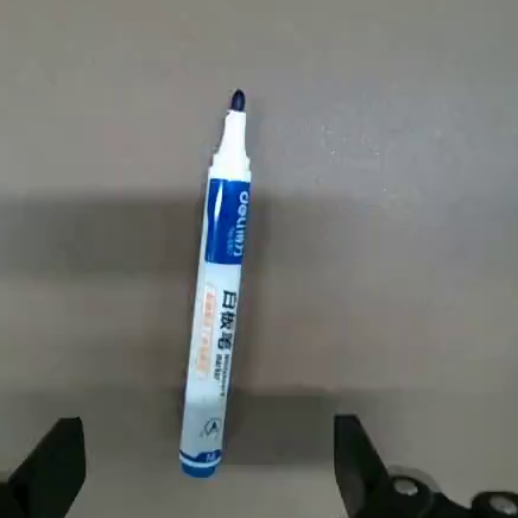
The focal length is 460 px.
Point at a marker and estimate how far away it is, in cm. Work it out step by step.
Pixel: (219, 296)
Edge pixels: (198, 477), (238, 90)
Apparent size = √((238 - 198)² + (477 - 90)²) = 389 px
True size ≈ 13.7 cm
Distance from the camera = focal length × true size / apparent size = 460 × 13.7 / 389 = 16.2 cm
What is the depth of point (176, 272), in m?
0.169
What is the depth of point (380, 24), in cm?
15.6
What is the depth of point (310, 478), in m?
0.177
